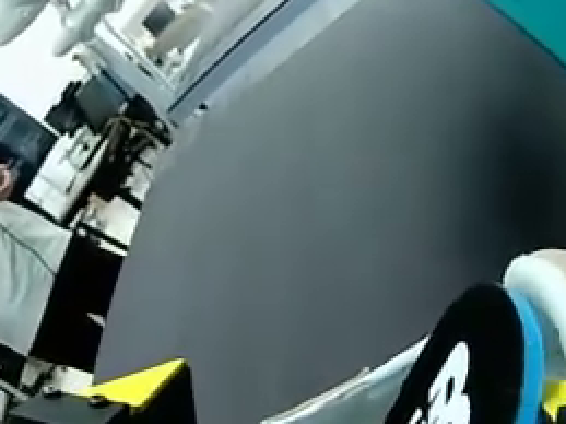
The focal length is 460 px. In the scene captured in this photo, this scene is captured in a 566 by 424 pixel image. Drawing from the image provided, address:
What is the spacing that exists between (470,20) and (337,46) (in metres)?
0.233

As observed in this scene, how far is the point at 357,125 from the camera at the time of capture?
1.429ft

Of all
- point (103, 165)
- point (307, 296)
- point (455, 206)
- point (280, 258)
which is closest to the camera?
point (455, 206)

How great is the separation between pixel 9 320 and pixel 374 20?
1.153 metres

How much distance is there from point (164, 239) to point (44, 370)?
3.483 meters

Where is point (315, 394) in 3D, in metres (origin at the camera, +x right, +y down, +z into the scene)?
(0.019, 0.119, 0.282)

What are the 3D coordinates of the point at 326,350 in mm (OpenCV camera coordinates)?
(28, 93, 298)

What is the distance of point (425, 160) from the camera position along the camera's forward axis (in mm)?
333

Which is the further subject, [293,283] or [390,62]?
[390,62]

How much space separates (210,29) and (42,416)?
1.750 m

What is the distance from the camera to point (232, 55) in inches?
45.18

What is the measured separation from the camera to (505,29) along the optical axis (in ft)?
1.133

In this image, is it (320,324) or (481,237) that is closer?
(481,237)

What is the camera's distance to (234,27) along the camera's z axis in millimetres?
1284

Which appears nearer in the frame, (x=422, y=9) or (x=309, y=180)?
(x=309, y=180)

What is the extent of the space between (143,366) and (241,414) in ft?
0.688

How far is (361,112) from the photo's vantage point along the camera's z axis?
445 mm

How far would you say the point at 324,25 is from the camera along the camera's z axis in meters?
0.699

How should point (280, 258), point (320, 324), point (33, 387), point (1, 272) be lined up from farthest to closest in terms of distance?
point (33, 387), point (1, 272), point (280, 258), point (320, 324)

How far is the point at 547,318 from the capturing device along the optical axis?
0.323ft

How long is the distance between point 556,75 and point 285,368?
0.947 ft

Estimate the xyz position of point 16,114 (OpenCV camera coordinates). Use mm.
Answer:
(-1690, -585, 2490)

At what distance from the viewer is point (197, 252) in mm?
545
